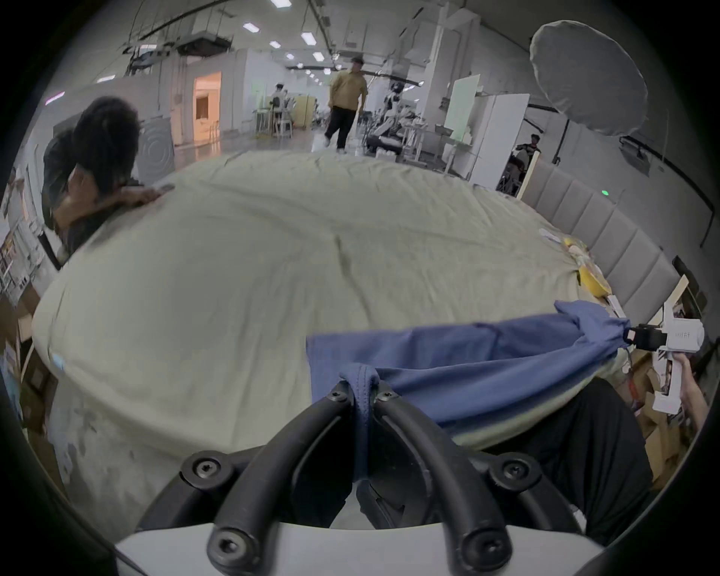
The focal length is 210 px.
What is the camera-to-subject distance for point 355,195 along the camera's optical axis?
504 millimetres

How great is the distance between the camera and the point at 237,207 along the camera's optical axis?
0.39 metres

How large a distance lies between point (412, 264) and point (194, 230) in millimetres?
402

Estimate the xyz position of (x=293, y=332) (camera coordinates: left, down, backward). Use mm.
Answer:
(70, 46, -213)

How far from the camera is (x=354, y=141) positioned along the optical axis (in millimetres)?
4236

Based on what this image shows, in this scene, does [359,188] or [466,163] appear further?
[466,163]

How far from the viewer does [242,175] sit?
54.6 cm

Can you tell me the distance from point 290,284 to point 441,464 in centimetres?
24.6

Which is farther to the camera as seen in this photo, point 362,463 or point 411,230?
point 411,230

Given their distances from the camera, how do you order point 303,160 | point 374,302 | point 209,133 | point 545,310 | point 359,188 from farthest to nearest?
point 209,133, point 303,160, point 359,188, point 545,310, point 374,302

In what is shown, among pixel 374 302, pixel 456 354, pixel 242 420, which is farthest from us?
pixel 374 302

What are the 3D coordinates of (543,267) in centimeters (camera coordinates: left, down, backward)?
(-51.6, -6.0, -45.7)

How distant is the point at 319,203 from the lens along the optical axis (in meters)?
0.44

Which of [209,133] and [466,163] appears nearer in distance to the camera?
[466,163]

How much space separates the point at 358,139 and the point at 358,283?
550.5 centimetres

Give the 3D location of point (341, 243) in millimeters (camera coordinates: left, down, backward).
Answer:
(30, -73, -338)

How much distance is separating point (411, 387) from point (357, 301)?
131mm

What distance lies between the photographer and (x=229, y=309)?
21.7 cm

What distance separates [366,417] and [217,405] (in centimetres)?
15.0

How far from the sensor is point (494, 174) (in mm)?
2377

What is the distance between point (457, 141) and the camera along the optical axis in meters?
3.00

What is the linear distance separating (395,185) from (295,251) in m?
0.47

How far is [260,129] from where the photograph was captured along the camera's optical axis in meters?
4.43
